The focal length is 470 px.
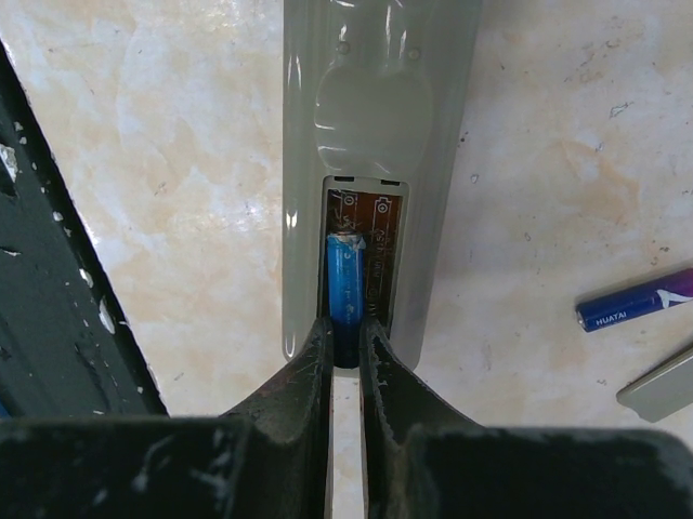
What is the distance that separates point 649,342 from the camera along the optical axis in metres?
0.175

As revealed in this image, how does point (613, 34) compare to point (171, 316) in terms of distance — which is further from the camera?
point (171, 316)

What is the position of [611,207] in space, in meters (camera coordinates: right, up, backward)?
(0.088, 0.017, -0.151)

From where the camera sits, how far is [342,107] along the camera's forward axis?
11.9cm

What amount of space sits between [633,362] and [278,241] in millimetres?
146

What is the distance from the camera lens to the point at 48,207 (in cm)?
16.0

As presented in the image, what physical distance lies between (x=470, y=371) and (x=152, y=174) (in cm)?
13.8

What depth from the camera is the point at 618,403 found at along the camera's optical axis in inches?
7.48

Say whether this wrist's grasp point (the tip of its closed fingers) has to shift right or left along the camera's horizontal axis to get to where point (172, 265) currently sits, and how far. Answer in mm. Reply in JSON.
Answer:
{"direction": "left", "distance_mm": 64}

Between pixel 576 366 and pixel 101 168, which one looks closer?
pixel 101 168

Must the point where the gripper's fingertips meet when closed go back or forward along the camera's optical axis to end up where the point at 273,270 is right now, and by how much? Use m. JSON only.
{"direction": "forward", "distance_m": 0.020}

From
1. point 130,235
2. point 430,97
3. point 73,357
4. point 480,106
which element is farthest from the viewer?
point 73,357

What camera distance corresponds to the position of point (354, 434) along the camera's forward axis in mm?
205

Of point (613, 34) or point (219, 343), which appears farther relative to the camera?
point (219, 343)

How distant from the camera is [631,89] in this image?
0.134m

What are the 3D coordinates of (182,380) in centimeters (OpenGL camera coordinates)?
(-6.8, -5.0, -19.5)

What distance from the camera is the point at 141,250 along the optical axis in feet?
0.550

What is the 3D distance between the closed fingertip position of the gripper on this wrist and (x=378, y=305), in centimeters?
1.1

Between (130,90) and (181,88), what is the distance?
0.61 inches

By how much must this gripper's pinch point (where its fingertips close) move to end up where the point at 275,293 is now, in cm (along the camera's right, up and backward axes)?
(-2.7, 0.9, -2.4)

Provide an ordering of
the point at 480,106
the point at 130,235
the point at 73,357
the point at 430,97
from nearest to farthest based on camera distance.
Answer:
1. the point at 430,97
2. the point at 480,106
3. the point at 130,235
4. the point at 73,357

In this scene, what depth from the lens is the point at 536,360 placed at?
7.16 inches

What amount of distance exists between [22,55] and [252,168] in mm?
73

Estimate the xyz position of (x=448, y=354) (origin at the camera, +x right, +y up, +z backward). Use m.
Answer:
(0.040, -0.037, -0.182)

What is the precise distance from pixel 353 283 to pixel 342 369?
1.05 inches

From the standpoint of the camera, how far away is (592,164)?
14.5cm

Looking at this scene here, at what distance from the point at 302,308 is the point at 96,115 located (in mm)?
87
